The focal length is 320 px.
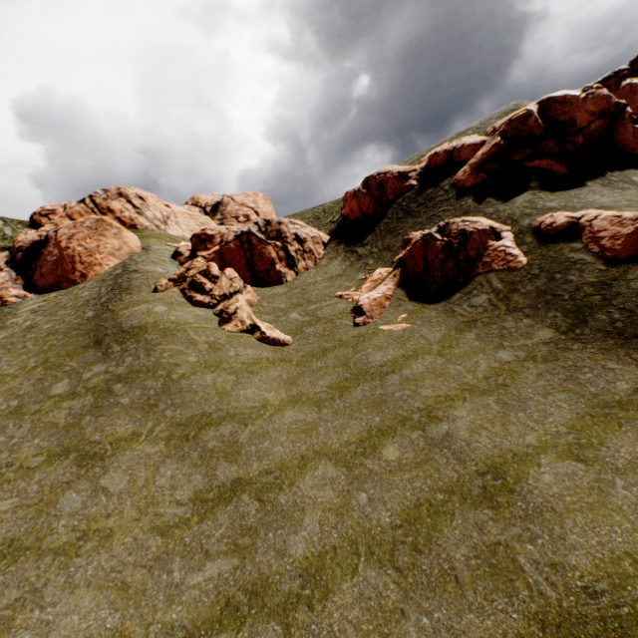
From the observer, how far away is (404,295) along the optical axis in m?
19.6

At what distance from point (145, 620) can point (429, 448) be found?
9.12m

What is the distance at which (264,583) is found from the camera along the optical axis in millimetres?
8445

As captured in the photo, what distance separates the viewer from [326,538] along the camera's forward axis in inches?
357

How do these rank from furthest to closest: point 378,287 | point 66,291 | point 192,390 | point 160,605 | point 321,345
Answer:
point 66,291
point 378,287
point 321,345
point 192,390
point 160,605

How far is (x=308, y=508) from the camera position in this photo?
32.4 ft

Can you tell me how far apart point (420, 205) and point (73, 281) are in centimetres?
2866

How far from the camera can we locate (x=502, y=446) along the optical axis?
32.8 feet

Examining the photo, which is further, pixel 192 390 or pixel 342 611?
pixel 192 390

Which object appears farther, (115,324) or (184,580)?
(115,324)

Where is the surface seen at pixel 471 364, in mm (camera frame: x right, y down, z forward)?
(6434, 1920, 13500)

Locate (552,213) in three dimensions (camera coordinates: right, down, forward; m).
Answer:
(12.30, -5.53, 16.78)

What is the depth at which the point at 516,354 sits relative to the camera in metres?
13.2

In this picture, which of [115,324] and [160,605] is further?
[115,324]

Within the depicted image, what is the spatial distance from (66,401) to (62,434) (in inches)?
78.7

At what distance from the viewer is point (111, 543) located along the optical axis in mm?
9633

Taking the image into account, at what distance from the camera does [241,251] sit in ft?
91.1

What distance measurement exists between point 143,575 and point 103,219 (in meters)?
28.9

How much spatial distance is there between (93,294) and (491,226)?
26.8m

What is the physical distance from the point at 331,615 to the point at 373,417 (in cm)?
612

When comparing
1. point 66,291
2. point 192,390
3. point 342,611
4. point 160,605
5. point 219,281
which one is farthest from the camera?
point 66,291

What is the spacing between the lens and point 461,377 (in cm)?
1308

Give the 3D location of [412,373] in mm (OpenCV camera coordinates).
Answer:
(4084, 2380, 13977)
